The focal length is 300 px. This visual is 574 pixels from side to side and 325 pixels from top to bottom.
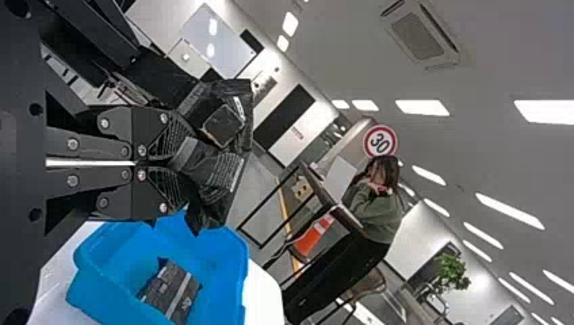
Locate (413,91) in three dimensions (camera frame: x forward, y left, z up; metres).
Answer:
(4.012, -1.679, 0.959)

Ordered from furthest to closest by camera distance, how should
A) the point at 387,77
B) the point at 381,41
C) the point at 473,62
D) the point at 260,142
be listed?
the point at 260,142, the point at 387,77, the point at 381,41, the point at 473,62

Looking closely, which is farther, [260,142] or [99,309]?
[260,142]

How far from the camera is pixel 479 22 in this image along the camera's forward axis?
2381 mm

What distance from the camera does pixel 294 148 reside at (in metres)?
7.30

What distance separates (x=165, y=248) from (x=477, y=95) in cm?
344.2

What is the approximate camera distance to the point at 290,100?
282.83 inches

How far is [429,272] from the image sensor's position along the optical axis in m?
6.45

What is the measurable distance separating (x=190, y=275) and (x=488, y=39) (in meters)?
2.94

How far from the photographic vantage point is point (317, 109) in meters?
7.30

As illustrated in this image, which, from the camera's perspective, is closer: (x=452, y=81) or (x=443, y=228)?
(x=452, y=81)

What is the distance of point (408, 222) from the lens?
6754 mm

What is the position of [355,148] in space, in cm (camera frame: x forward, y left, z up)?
(642.8, -140.5, 28.5)

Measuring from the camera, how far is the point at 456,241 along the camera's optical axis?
658.3 cm

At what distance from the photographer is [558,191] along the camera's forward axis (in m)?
3.22

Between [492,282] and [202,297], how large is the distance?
304.14 inches

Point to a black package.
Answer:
[213, 168]

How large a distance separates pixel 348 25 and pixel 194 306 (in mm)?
4191
